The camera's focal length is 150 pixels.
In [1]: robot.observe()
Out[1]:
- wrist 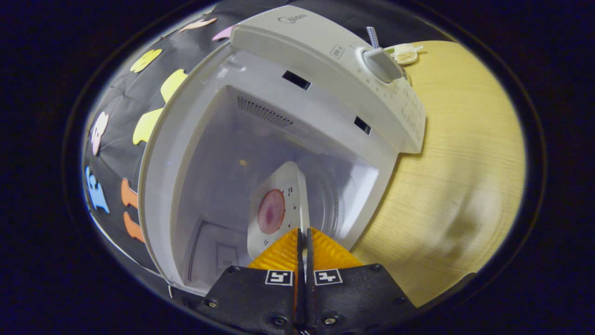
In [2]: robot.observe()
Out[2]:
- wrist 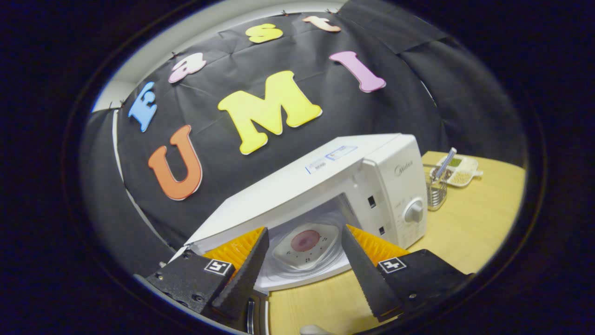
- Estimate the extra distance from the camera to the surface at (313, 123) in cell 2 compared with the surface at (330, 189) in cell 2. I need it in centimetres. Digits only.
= 38.2
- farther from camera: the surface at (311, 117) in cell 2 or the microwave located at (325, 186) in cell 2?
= surface at (311, 117) in cell 2
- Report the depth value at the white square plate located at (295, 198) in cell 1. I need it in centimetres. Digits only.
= 16.1
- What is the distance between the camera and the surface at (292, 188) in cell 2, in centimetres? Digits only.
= 21.5
